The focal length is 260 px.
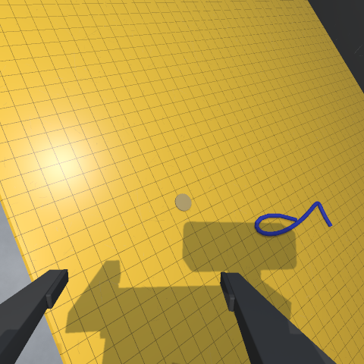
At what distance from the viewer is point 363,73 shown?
657 mm

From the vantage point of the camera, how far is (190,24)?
36.0 cm

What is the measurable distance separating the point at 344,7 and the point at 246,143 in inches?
22.21

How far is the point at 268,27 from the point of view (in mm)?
438

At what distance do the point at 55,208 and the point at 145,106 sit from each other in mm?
144

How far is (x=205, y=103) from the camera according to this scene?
1.076 feet

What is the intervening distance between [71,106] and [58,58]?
0.056m

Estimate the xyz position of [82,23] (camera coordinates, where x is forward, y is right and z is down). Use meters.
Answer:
(0.286, -0.111, -0.178)

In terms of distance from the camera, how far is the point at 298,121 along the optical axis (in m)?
0.396

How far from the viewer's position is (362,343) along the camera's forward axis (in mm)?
319

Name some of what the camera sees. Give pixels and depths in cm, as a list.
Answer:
- coin (183, 202): 27.1 cm

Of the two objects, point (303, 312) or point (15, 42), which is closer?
point (15, 42)

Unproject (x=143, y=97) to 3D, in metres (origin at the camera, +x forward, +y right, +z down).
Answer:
(0.290, -0.044, -0.095)

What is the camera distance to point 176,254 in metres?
0.253

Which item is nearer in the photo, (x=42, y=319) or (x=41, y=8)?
(x=41, y=8)

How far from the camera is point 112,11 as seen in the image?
309mm

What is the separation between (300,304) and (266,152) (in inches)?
7.22
